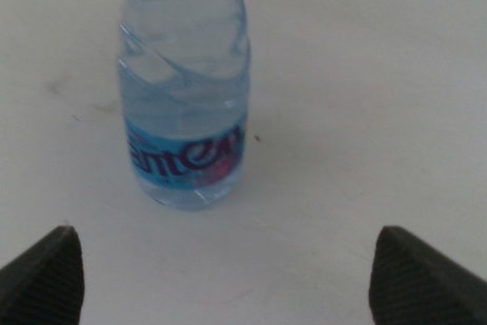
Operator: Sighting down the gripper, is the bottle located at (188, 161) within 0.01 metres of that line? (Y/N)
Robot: N
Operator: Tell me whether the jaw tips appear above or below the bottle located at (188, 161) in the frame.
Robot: below
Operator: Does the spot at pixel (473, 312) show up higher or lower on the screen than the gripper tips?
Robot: lower
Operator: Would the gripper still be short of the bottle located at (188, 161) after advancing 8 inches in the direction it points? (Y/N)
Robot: N
